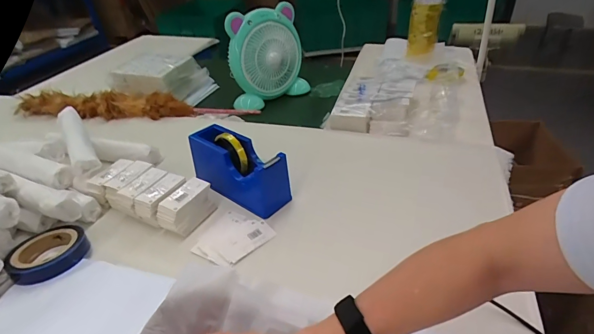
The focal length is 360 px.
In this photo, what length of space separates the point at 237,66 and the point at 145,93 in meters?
0.274

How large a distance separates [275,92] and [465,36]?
29.13 inches

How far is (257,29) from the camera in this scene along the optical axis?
926mm

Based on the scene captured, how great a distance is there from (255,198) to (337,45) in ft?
6.023

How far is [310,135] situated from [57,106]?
27.02 inches

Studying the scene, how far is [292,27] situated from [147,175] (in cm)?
60.2

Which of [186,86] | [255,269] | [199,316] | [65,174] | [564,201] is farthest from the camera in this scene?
[186,86]

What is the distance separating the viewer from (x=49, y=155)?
706 millimetres

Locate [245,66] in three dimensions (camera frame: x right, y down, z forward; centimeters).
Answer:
(-14.4, -27.9, 100.3)

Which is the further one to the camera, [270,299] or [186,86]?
[186,86]

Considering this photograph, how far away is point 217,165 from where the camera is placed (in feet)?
2.210

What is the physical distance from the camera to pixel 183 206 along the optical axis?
1.950ft

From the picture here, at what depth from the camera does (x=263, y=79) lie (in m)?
1.051

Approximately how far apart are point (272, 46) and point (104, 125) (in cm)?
49.8

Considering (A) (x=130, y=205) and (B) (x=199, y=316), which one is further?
(A) (x=130, y=205)

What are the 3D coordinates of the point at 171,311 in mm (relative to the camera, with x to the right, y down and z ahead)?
(-141, 163, 408)

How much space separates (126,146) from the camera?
2.558ft

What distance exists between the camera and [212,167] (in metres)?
0.686

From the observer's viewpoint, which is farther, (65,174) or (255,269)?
(65,174)

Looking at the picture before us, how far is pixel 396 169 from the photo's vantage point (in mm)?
859

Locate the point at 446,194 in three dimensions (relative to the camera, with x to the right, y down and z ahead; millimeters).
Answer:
(359, 67, 870)

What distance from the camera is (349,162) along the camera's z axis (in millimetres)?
889

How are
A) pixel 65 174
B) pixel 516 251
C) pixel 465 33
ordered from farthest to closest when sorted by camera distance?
pixel 465 33 → pixel 65 174 → pixel 516 251
